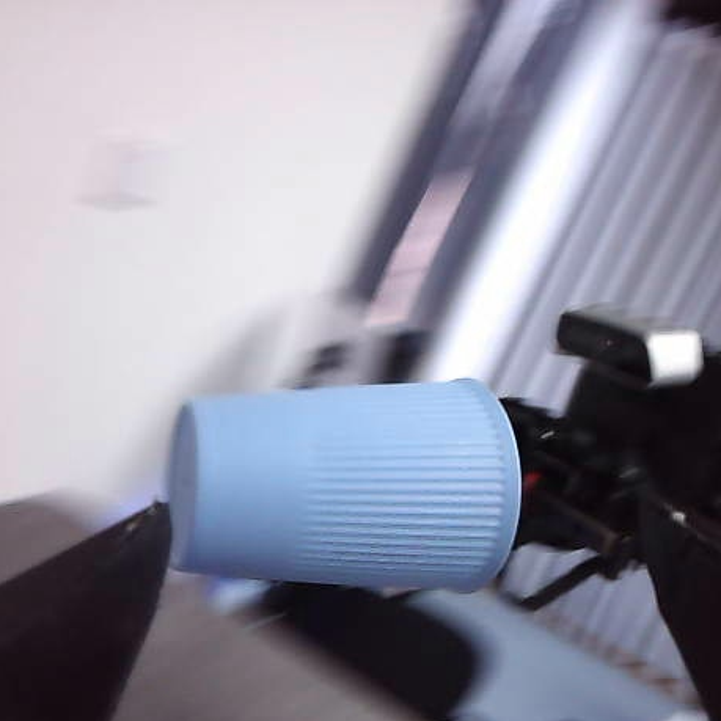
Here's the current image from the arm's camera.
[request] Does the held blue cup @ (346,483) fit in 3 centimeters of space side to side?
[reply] no
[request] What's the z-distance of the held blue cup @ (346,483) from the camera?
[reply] Estimated at 23.9 centimeters.
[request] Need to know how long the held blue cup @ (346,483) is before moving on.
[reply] It's 12.2 centimeters long.
